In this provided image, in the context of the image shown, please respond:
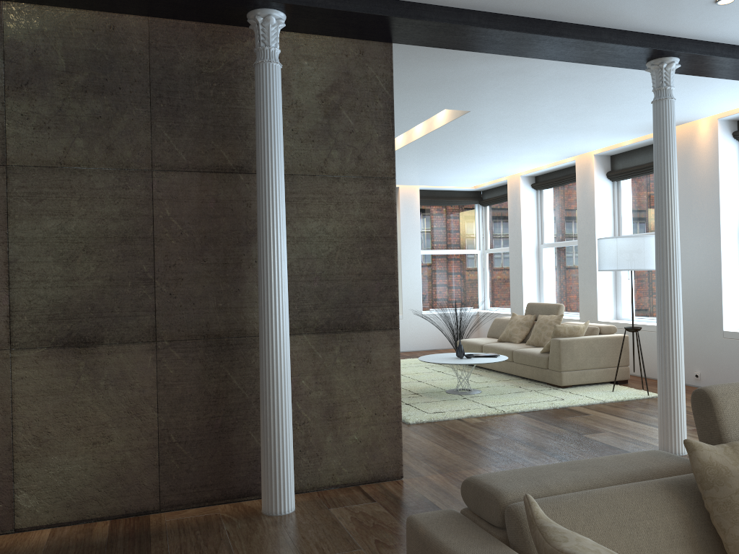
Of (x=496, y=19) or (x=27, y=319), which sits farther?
(x=496, y=19)

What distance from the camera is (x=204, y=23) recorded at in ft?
12.7

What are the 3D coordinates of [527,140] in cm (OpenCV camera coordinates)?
(195, -168, 786)

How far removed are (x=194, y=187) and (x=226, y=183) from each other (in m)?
0.19

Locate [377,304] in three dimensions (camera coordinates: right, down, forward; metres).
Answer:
(0.05, 0.18, 4.21)

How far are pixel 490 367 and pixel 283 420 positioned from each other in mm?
5638

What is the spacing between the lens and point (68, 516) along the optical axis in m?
3.58

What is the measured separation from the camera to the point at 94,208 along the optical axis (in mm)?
3639

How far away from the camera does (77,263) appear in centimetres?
360

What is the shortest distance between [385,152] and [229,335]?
5.12ft

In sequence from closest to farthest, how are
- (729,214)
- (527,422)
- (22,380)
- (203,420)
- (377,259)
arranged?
(22,380)
(203,420)
(377,259)
(527,422)
(729,214)

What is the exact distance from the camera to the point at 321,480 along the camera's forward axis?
13.3ft

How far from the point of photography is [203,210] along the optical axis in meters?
3.84

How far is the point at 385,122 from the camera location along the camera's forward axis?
4.24m

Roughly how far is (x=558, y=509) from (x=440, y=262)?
10.5 metres

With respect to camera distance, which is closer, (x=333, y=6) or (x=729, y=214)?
(x=333, y=6)

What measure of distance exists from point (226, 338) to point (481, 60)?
2.87 meters

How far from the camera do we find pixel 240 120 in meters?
3.92

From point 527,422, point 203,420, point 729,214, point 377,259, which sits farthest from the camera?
point 729,214

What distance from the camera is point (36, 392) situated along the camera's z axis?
11.6 feet

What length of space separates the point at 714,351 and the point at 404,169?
488cm

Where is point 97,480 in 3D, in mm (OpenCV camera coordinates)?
(-1543, 1155, 3625)

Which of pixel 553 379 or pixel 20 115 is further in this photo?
pixel 553 379
